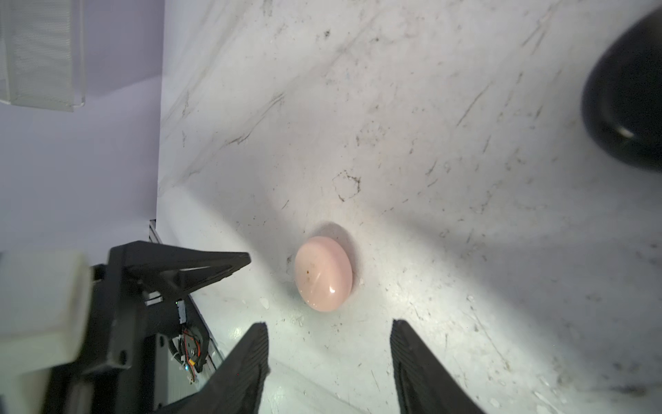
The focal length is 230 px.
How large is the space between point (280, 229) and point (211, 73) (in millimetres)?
244

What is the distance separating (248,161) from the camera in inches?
10.21

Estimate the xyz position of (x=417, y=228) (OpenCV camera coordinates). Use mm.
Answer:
(52, 14, 133)

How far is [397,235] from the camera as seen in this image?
0.142 m

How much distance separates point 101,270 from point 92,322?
3.2 cm

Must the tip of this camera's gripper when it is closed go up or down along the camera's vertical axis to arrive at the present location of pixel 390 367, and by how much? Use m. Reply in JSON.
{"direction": "down", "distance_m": 0.047}

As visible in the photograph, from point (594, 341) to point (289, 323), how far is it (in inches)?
7.70

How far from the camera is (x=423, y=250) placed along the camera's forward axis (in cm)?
13.1

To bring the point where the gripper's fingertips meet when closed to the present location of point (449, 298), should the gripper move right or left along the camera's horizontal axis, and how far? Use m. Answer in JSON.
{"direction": "right", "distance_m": 0.064}

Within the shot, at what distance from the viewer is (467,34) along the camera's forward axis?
0.113m

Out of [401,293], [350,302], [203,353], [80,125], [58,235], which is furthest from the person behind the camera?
[58,235]

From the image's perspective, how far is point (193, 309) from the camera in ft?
1.286

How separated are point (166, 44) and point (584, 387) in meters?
0.686

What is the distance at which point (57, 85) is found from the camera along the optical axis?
343 mm

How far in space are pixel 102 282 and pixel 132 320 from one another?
0.095 feet

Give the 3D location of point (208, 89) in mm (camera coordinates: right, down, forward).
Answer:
(-167, -149, 328)

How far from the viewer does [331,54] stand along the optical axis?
173mm

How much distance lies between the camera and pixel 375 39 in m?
0.148

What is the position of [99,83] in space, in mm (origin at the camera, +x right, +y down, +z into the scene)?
(-457, -222, 465)

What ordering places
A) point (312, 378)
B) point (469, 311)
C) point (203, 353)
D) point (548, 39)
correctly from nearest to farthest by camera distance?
point (548, 39)
point (469, 311)
point (312, 378)
point (203, 353)

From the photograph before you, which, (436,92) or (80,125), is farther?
(80,125)

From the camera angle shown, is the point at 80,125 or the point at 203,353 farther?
the point at 80,125

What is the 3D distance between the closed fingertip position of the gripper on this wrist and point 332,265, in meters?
0.061

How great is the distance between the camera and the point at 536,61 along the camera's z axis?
0.318ft

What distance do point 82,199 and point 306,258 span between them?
61.2cm

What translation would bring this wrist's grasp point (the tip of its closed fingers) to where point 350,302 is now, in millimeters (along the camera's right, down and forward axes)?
(16, 17, 73)

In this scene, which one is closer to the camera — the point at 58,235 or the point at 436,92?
the point at 436,92
